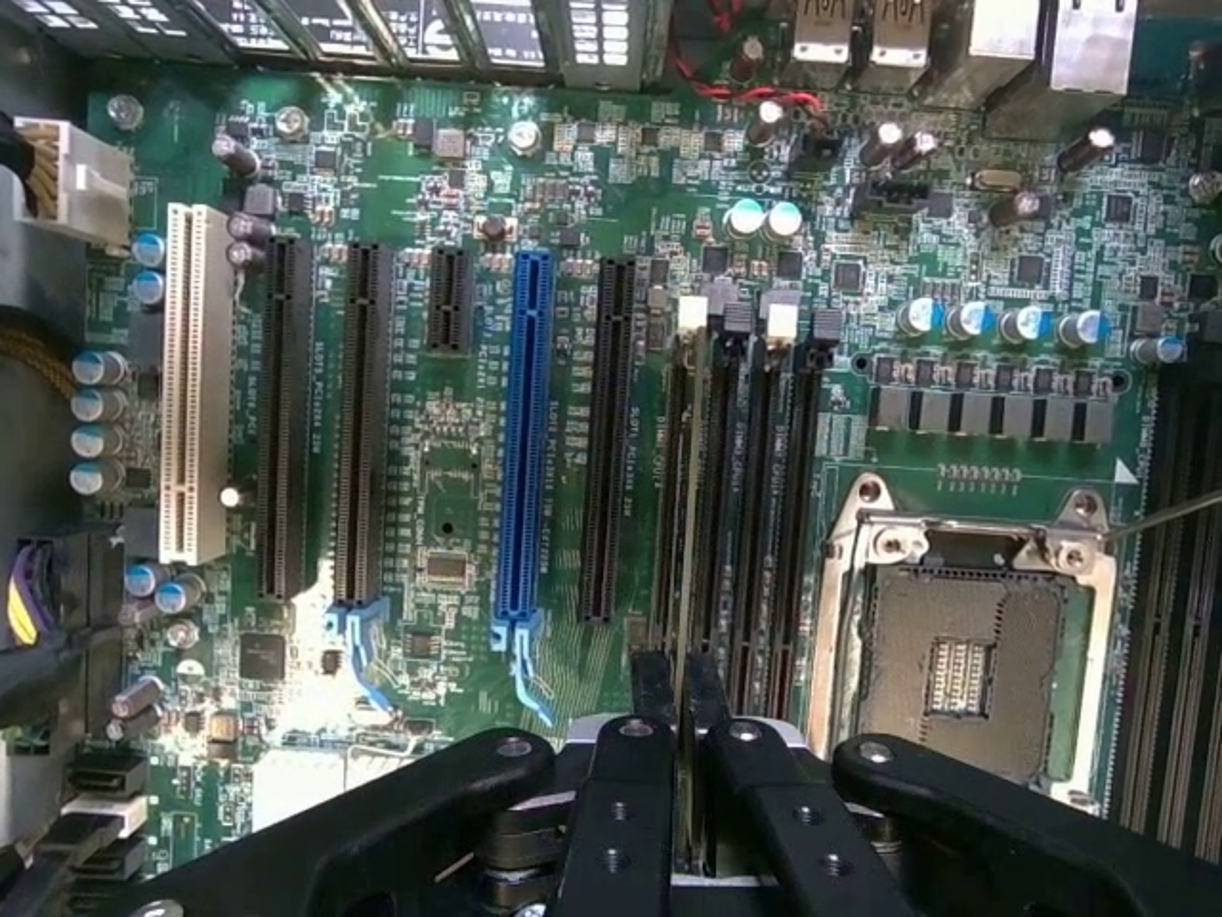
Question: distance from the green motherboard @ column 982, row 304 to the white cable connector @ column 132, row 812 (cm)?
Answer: Approximately 24.9 centimetres.

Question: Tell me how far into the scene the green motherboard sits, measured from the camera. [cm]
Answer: Approximately 18.0 centimetres.

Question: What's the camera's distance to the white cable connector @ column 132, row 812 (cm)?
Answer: Approximately 19.2 centimetres.

